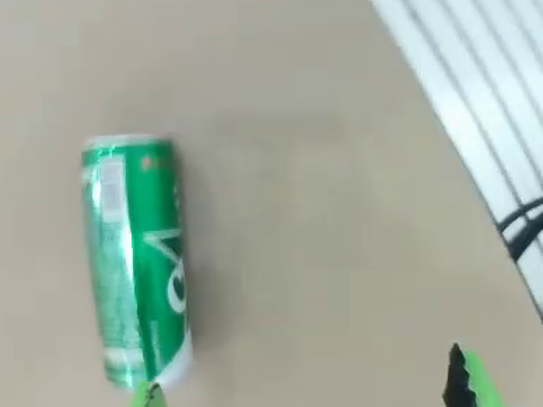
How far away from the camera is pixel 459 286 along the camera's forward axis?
295 mm

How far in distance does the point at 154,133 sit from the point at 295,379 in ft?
0.573

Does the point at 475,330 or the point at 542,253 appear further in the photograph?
the point at 542,253

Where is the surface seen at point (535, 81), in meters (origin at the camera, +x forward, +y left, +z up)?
(0.421, -0.243, 0.119)

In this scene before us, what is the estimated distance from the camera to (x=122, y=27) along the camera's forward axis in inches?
11.74

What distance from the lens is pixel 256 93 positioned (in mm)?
297

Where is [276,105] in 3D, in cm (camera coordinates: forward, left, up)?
(29.6, -0.3, 5.8)

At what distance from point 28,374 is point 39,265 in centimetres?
7.9

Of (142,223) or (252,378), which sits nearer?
(142,223)

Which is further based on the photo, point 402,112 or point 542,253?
point 542,253

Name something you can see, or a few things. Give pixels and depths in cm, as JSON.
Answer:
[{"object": "can", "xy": [136, 263], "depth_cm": 25.3}, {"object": "floor", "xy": [461, 49], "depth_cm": 42.4}]

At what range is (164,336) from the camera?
0.844 feet

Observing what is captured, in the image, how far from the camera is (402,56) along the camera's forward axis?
0.956 feet

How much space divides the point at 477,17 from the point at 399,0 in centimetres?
7.5

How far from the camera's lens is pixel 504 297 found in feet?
0.966

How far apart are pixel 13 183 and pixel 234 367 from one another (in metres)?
0.187

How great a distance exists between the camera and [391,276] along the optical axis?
297 millimetres

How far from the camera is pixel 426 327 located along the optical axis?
297 mm
